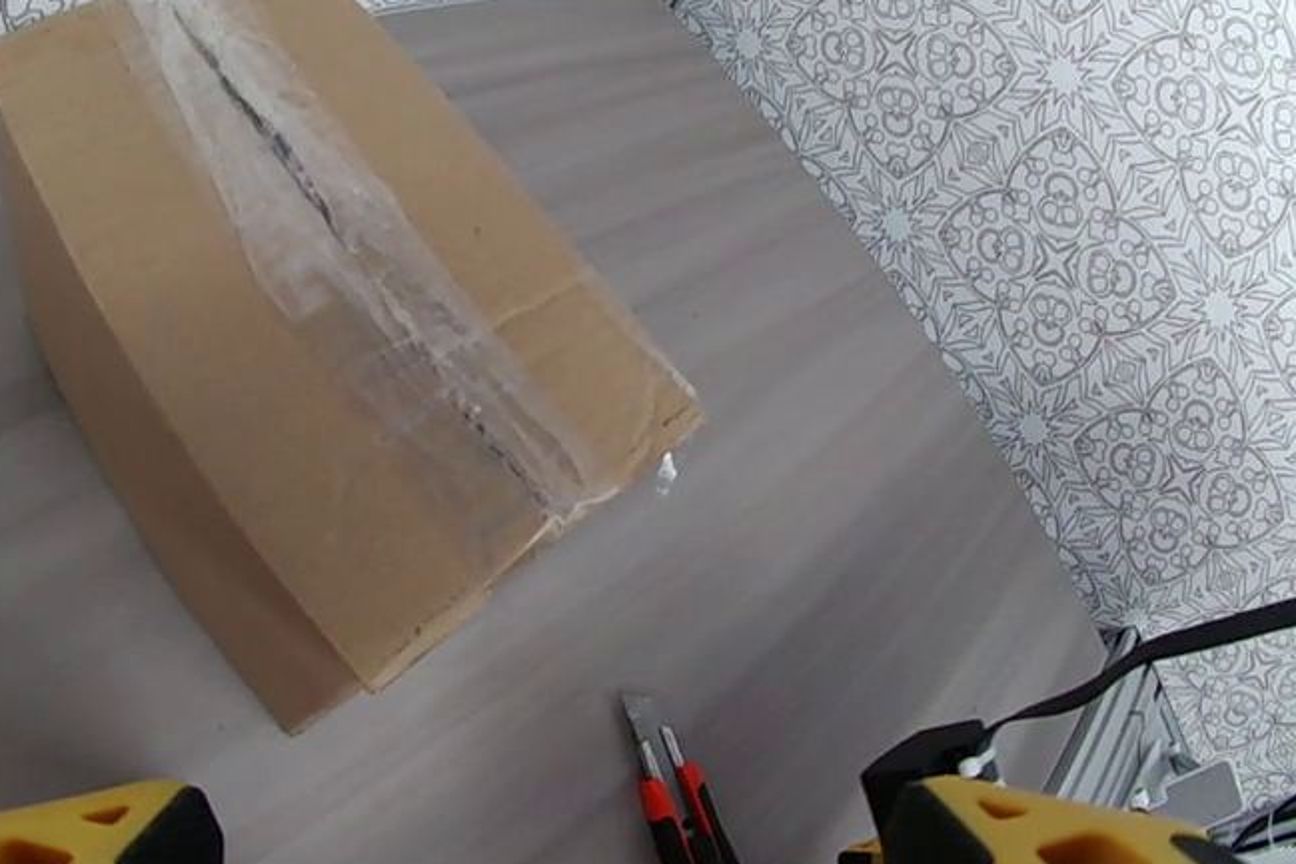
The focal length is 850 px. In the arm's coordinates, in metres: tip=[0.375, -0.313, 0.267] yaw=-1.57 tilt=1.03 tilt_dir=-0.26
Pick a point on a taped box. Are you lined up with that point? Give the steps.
Taped box: pixel (350, 380)
Spot straight below the gripper: (293, 835)
Offset right in the image ≈ -0.017 m (measured parallel to the ground, though from here the point appears right of the landing spot)
Offset up in the image ≈ 0.111 m
Image right, in the arm's axes = (cos(yaw), sin(yaw)) = (cos(-1.57), sin(-1.57)) = (0.001, -1.000)
Image up, in the arm's axes = (-sin(yaw), cos(yaw)) = (1.000, 0.001)
Move = offset right × image right + offset up × image up = -0.017 × (0.001, -1.000) + 0.111 × (1.000, 0.001) = (0.111, 0.017) m
New position = tip + move = (0.375, -0.313) + (0.111, 0.017) = (0.486, -0.296) m
Distance to move = √(0.111² + 0.017²) = 0.112 m
Lined up (within 0.02 m)? 0.112 ≥ 0.02, so no
